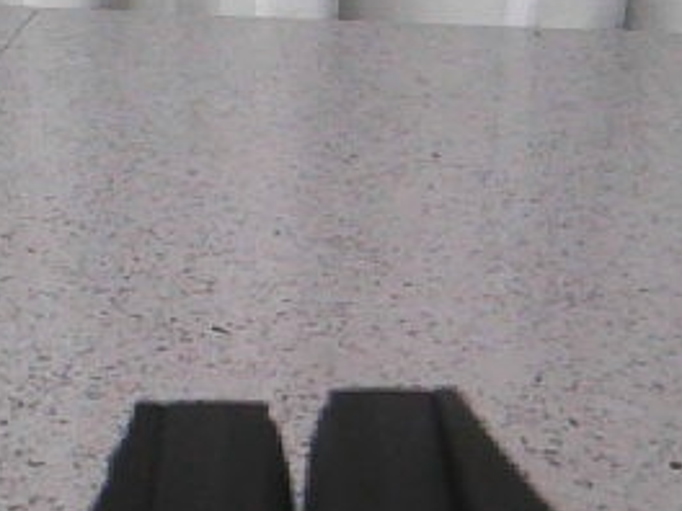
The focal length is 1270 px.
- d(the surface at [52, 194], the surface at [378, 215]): 0.12 meters
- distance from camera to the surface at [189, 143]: 0.50 meters
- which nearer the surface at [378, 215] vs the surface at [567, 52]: the surface at [378, 215]
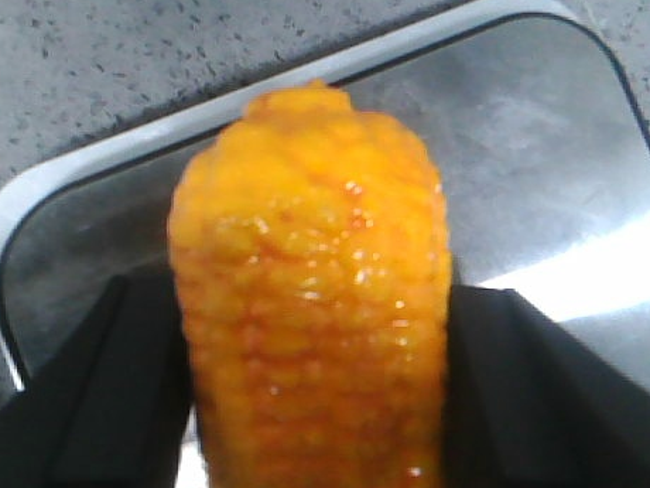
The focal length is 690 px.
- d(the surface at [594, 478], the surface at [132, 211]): 0.09 meters
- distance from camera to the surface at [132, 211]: 0.13 meters
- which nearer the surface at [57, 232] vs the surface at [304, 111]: the surface at [304, 111]
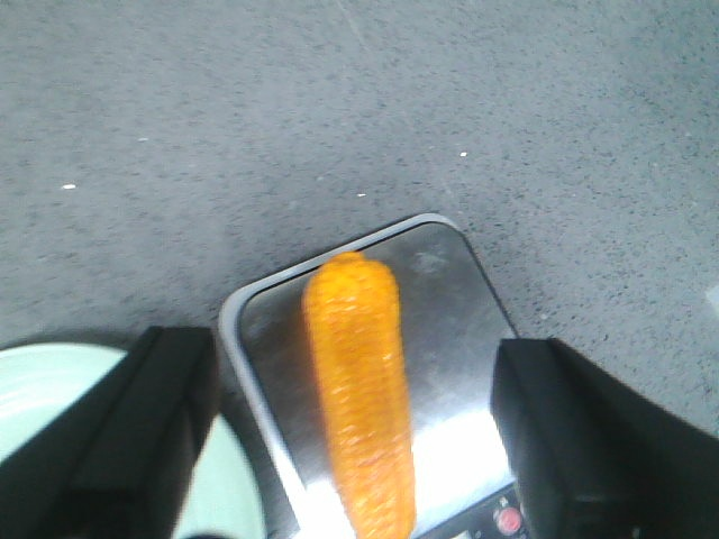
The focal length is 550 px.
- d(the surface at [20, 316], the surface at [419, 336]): 0.21 meters
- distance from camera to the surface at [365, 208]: 0.34 meters
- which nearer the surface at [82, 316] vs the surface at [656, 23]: the surface at [82, 316]
